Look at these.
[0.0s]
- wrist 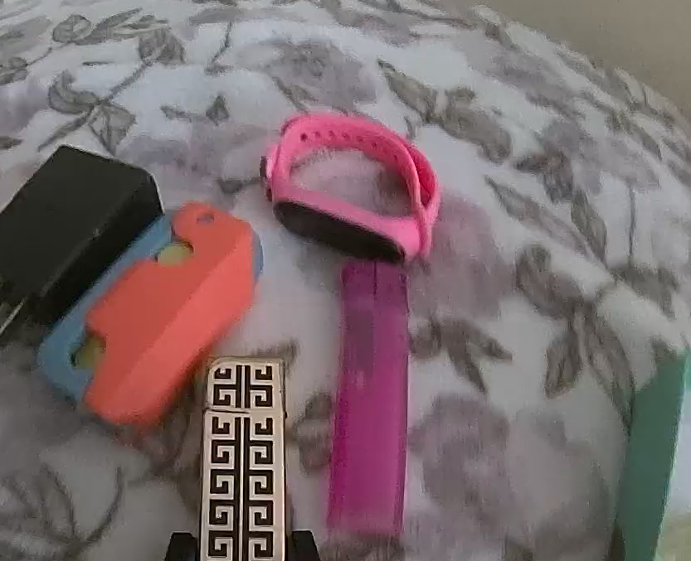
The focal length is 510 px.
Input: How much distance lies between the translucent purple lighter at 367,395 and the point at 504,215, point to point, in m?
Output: About 0.091 metres, straight-line.
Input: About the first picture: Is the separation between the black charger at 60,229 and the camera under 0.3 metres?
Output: yes
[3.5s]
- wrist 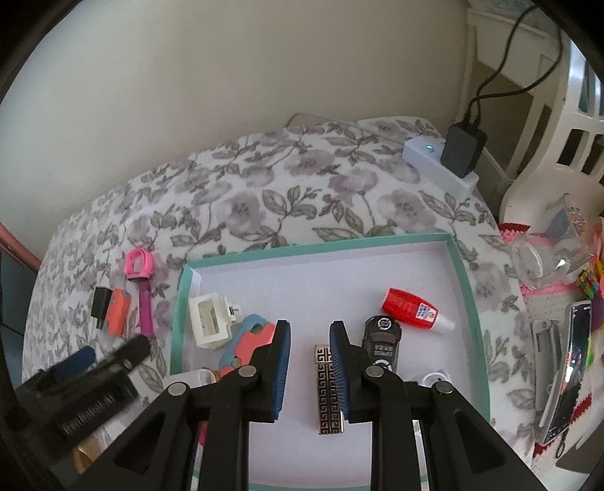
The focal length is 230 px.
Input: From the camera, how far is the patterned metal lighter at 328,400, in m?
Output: About 0.170 metres from the camera.
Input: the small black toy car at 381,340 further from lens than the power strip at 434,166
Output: no
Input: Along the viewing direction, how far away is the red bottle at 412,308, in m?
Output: The red bottle at 412,308 sits about 0.191 metres away.
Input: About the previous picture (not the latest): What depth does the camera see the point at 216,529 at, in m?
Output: Its depth is about 0.102 metres.
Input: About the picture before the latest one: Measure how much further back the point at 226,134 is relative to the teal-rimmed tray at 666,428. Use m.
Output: Around 0.075 metres, I think.
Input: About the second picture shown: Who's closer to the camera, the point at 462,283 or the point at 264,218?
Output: The point at 462,283, by the look of it.
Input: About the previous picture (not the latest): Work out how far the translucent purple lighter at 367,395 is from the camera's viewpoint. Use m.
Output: Depth: 0.136 metres.
